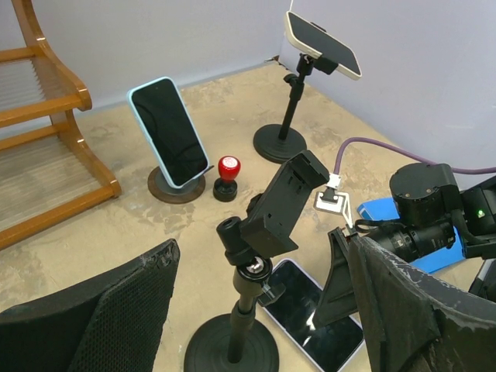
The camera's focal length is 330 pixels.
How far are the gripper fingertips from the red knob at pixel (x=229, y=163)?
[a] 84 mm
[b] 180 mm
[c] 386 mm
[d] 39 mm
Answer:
[c] 386 mm
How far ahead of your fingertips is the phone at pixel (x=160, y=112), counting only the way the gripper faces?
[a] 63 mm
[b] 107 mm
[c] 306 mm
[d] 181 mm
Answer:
[c] 306 mm
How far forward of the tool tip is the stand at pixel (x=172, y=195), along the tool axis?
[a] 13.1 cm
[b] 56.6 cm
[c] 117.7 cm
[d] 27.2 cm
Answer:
[d] 27.2 cm
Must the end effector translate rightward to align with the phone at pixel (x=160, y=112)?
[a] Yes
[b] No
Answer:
[b] No
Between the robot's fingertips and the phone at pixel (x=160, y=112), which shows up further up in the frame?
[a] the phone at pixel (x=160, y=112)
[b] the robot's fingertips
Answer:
[a] the phone at pixel (x=160, y=112)
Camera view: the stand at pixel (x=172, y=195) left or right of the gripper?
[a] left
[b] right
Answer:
[a] left
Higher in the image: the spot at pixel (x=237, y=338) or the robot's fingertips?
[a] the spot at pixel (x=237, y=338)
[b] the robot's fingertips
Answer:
[b] the robot's fingertips
